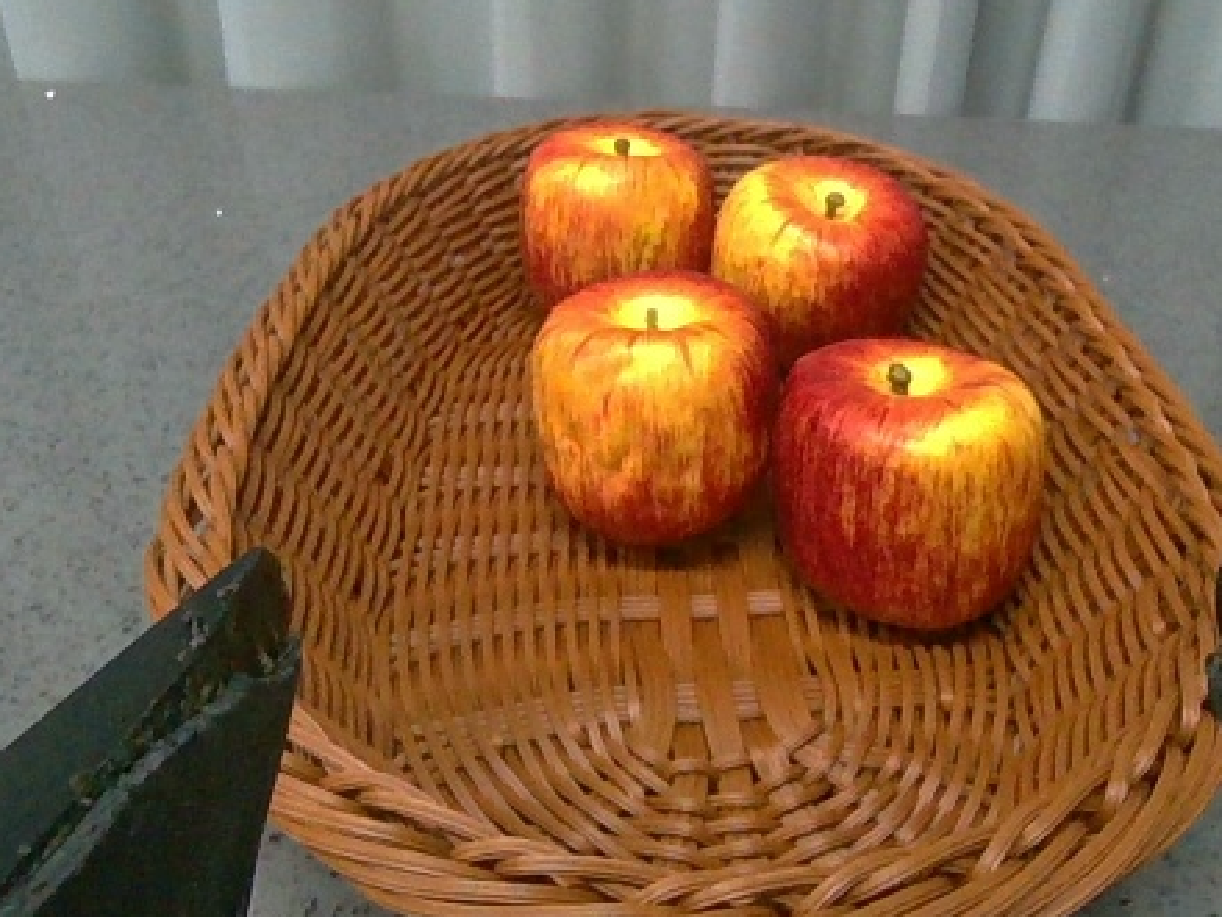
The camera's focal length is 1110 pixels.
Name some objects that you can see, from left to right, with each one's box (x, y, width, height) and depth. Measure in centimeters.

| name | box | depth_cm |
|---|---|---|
| red apple | [522, 122, 192, 186] | 35.7 |
| red apple | [530, 272, 248, 273] | 27.2 |
| red apple | [711, 156, 217, 211] | 33.8 |
| red apple | [772, 339, 275, 289] | 25.0 |

